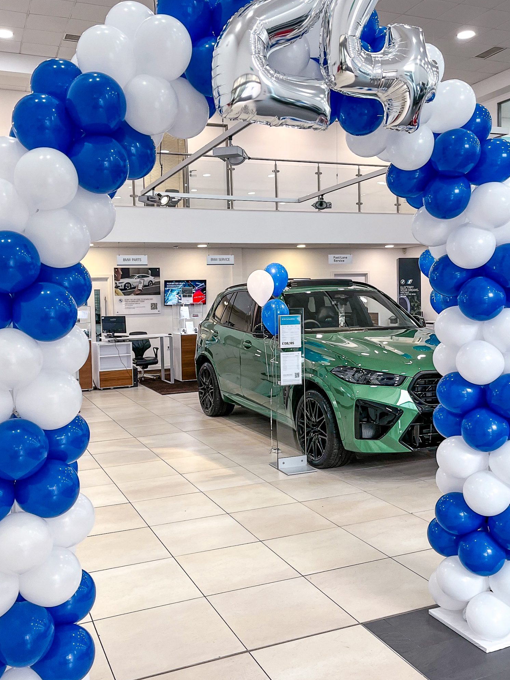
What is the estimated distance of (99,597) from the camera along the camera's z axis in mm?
3283

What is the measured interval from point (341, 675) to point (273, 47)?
7.74 feet

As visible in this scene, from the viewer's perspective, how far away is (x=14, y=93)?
484 inches

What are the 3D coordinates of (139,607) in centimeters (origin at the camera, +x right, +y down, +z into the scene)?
(-56, 129, 318)

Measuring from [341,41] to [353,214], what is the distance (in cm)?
1096

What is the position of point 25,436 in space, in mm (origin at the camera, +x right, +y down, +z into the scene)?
(-672, 282, 1908)

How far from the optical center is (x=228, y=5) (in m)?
2.23

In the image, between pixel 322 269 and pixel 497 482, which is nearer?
pixel 497 482

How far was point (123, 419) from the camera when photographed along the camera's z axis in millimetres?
8287

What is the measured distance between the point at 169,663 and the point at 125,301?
1108cm

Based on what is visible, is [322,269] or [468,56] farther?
[322,269]

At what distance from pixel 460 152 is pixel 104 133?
1.44m

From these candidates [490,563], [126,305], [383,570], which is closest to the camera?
[490,563]

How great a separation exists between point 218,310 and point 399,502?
11.5 ft

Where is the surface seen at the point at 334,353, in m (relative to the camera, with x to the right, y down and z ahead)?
(0.64, 0.11, 5.23)

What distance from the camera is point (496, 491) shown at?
279 centimetres

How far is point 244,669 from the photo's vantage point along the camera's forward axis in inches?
103

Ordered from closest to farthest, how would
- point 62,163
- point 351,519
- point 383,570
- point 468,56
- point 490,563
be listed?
point 62,163, point 490,563, point 383,570, point 351,519, point 468,56

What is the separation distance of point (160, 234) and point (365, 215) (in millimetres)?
4319

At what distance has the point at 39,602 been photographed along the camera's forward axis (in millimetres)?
1983

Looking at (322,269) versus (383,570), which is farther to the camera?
(322,269)

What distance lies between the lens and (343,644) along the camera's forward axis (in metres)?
2.78

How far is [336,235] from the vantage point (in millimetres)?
12758
